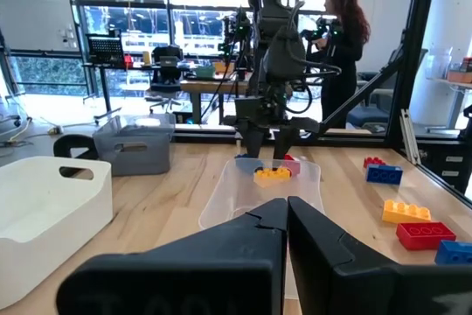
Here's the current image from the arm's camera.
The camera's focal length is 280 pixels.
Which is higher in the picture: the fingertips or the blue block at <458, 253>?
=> the fingertips
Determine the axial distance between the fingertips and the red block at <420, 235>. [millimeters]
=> 221mm
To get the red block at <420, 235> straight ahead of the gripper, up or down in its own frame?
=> down
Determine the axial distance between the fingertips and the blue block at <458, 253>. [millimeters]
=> 180mm
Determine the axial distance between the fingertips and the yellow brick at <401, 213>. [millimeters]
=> 282mm
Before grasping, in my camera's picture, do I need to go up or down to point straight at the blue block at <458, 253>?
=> down
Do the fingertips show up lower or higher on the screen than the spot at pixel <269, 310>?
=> higher
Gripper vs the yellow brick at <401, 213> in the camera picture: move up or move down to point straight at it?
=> down
